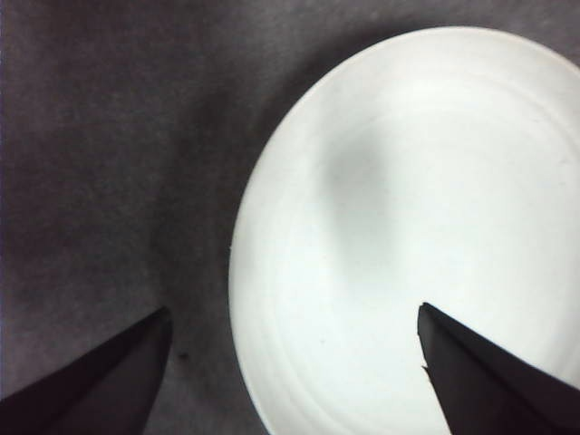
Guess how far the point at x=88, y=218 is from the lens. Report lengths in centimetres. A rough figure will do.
Maybe 16 cm.
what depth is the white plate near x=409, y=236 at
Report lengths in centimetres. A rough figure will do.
Close to 19 cm.
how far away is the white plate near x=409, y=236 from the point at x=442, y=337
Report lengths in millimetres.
Around 90 mm, point to point.
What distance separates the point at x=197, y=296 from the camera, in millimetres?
Looks like 170 mm.
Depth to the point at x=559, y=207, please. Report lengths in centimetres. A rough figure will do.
Somewhere near 20 cm.
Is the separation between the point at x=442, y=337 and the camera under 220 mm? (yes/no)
Yes.
